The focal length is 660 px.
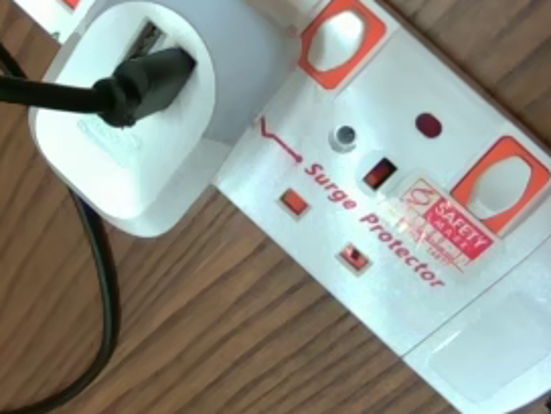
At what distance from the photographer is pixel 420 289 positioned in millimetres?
179

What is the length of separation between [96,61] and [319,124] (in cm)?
5.9

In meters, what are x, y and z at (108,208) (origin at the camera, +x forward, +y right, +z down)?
(0.160, -0.041, 0.000)

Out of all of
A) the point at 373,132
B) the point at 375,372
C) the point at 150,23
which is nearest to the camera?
the point at 150,23

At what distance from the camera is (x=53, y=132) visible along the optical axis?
0.515 ft

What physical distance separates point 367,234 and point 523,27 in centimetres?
6.7

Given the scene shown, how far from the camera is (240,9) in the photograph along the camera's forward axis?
0.461 ft

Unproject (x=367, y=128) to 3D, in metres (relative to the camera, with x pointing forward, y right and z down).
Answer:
(0.170, 0.023, -0.020)

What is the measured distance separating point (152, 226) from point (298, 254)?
1.76 inches

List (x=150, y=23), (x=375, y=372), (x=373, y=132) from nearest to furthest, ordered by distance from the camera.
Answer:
(x=150, y=23) → (x=373, y=132) → (x=375, y=372)

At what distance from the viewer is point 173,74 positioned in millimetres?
137

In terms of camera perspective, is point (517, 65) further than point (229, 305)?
No

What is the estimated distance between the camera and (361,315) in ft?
0.613

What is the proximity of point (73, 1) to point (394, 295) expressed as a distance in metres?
0.121

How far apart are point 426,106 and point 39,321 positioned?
0.172 meters

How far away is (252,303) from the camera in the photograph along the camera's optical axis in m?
0.225

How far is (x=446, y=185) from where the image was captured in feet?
0.558

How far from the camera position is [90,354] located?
25.2cm

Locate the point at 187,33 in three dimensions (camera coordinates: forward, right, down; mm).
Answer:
(140, -19, -37)

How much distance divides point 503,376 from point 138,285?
0.407 ft

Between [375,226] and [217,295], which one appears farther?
[217,295]

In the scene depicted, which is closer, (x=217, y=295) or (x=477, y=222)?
(x=477, y=222)

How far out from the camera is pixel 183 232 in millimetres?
224
